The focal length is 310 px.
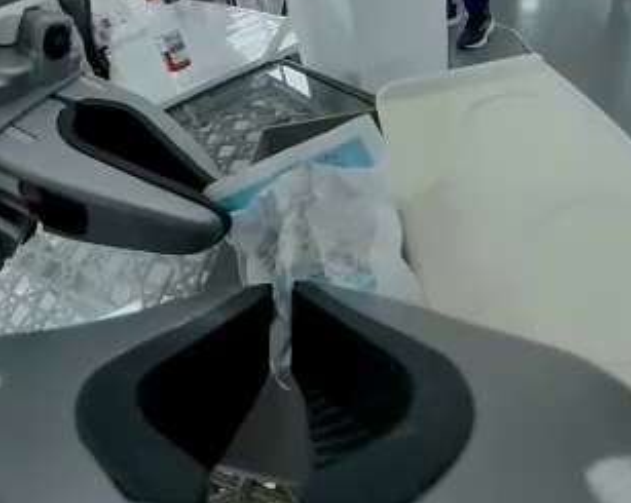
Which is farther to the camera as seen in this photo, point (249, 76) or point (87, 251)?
point (249, 76)

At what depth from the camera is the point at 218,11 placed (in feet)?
3.544

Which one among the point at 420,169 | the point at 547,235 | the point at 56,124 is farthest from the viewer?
the point at 420,169

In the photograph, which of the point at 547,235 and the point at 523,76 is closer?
the point at 547,235

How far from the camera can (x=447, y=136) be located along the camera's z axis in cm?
18.8

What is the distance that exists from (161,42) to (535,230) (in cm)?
75.3

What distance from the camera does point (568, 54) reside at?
994 mm

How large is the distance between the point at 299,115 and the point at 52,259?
38.0cm

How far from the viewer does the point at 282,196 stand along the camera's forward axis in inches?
5.14

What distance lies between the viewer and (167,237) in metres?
0.118

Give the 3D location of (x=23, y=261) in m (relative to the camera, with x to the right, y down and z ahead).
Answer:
(-0.385, 0.047, 0.334)

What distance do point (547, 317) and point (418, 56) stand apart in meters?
0.594

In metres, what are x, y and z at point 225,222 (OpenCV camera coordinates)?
(-0.038, -0.011, 0.128)

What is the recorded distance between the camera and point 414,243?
158 mm

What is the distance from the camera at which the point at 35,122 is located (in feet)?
0.294

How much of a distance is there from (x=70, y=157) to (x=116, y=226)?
0.106ft

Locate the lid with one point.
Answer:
(570, 235)

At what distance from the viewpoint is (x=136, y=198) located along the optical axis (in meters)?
0.106
